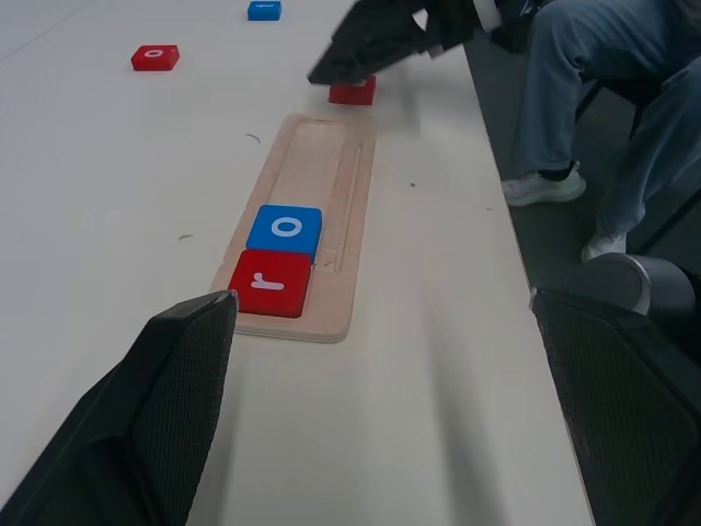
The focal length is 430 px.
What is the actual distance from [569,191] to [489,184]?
105.0 cm

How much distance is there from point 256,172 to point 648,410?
23.2 cm

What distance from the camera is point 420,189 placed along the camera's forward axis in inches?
9.96

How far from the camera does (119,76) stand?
346mm

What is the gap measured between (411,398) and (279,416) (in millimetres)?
50

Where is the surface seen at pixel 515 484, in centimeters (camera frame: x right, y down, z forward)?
(5.6, 7.5, 14.6)

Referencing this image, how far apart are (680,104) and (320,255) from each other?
40.29 inches

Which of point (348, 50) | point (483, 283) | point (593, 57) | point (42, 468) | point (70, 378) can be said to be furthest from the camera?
point (593, 57)

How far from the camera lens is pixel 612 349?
0.245 ft

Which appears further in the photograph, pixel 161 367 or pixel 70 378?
pixel 70 378

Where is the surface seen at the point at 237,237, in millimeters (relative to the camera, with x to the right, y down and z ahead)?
(-57, -14, 220)

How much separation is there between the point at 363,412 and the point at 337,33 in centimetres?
24.0

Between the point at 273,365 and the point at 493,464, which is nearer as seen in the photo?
the point at 493,464

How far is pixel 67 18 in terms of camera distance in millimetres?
432

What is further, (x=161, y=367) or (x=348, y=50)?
(x=348, y=50)

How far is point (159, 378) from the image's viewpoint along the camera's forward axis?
65 mm

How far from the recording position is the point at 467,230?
0.754 ft

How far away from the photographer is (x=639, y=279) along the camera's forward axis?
0.31 meters

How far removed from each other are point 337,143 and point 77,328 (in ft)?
0.59

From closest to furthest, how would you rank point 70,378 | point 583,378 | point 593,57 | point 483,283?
1. point 583,378
2. point 70,378
3. point 483,283
4. point 593,57

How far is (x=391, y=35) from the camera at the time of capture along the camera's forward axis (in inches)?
10.75

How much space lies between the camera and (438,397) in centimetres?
16.7

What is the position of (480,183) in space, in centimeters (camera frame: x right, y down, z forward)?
(7.7, -4.9, 25.7)
